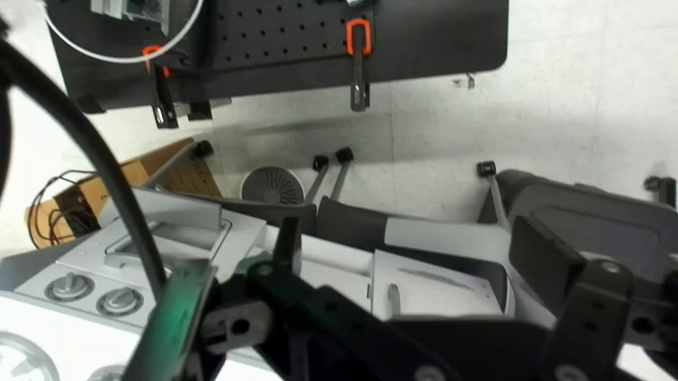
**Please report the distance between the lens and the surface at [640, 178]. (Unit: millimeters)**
1273 millimeters

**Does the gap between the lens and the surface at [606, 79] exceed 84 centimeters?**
yes

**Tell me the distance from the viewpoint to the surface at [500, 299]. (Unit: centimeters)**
80.4 centimeters

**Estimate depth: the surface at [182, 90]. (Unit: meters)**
0.543 meters

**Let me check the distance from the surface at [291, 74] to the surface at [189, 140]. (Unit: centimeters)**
99.7 centimeters

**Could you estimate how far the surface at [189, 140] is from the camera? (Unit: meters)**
1.393 meters

